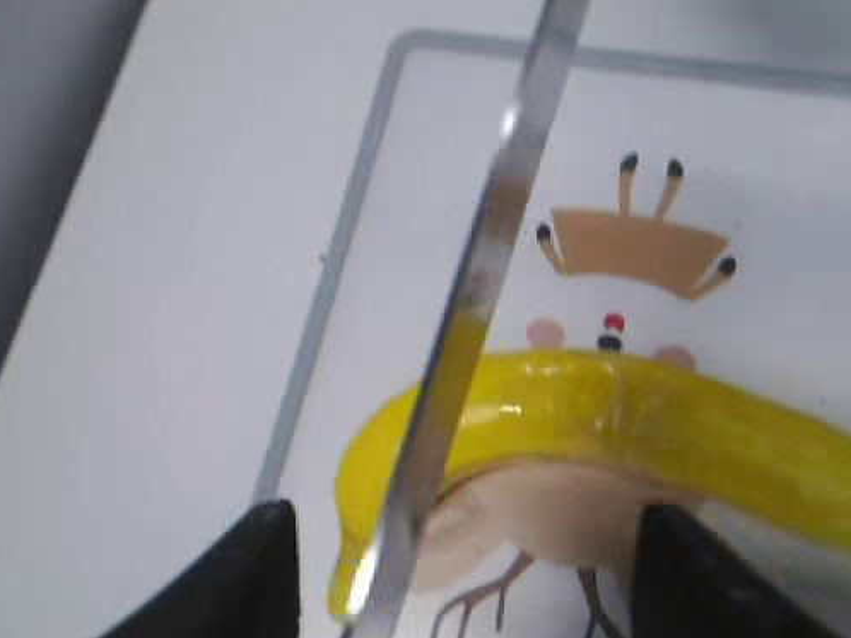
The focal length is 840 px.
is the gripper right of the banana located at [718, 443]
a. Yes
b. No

b.

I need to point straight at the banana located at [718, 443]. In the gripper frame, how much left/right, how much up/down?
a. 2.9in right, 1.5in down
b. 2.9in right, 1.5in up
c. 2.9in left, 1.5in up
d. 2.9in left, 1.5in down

a.

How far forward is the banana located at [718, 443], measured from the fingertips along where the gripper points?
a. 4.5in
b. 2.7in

a.

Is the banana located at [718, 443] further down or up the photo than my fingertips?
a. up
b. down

a.

